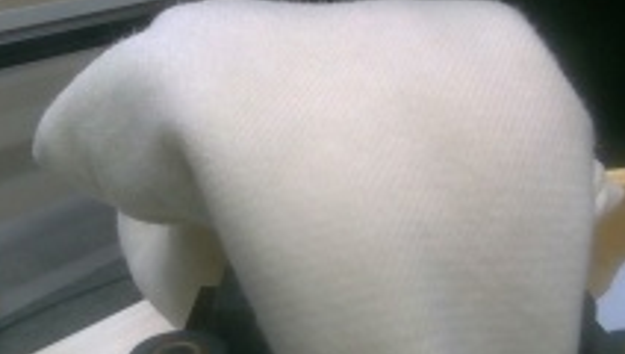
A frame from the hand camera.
Tell me how far into the scene the cloth at pixel (384,243) sits, measured from the camera. (Unit: metres) Use a full sentence.
From the lens, the cloth at pixel (384,243) is about 0.067 m away.
Tell me how far into the scene the spot at pixel (364,249) sits, measured from the camera. (Unit: metres) Use a full sentence.
From the lens, the spot at pixel (364,249) is about 0.067 m away.
Tell me how far into the scene the spot at pixel (411,275) sits, measured from the camera. (Unit: metres) Use a full sentence.
From the lens, the spot at pixel (411,275) is about 0.067 m away.
Tell me how far into the scene the spot at pixel (540,252) sits, measured from the camera. (Unit: metres) Use a full sentence.
From the lens, the spot at pixel (540,252) is about 0.072 m away.
Tell me how far into the scene the spot at pixel (375,225) sits, measured from the camera. (Unit: metres) Use a full sentence.
From the lens, the spot at pixel (375,225) is about 0.067 m away.
Tell me how far into the scene the spot at pixel (33,284) sits, measured from the camera. (Unit: metres) Use a full sentence.
From the lens, the spot at pixel (33,284) is about 1.637 m away.
How long would a straight line from the cloth at pixel (384,243) to the spot at pixel (464,231) be (metres)? Reply in plain English.
Straight-line distance, the cloth at pixel (384,243) to the spot at pixel (464,231): 0.009 m.
